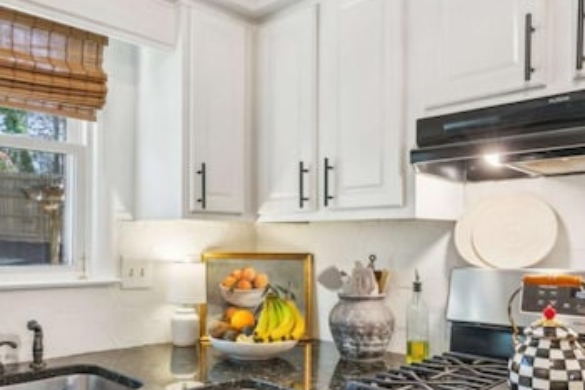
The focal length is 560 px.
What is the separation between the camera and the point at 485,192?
1800mm

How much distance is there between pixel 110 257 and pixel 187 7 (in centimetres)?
95

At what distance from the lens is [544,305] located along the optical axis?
1545 mm

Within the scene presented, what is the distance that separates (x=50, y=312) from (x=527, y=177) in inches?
63.1

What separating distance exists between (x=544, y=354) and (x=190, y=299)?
1305 mm

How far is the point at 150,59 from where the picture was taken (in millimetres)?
2120

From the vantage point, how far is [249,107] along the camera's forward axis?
7.19ft

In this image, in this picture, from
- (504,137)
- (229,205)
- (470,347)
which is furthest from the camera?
(229,205)

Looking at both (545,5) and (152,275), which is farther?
(152,275)

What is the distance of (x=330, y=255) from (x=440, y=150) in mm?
840

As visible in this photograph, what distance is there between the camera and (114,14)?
1891 millimetres

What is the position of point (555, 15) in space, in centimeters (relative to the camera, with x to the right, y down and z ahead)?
(65, -44, 145)

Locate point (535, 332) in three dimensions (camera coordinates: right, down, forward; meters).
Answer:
(0.55, 0.32, 1.28)

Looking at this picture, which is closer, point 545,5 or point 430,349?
point 545,5

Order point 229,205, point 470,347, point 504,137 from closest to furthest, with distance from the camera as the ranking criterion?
point 504,137 < point 470,347 < point 229,205

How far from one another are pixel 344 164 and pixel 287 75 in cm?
44

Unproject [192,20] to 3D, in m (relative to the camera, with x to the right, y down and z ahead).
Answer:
(-0.36, -0.62, 2.04)

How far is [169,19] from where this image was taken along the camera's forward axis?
2036 millimetres

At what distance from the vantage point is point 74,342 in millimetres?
1902

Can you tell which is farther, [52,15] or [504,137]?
[52,15]

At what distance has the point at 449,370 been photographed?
1486 millimetres

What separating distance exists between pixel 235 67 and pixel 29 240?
988 millimetres

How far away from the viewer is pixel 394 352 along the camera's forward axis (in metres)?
1.99
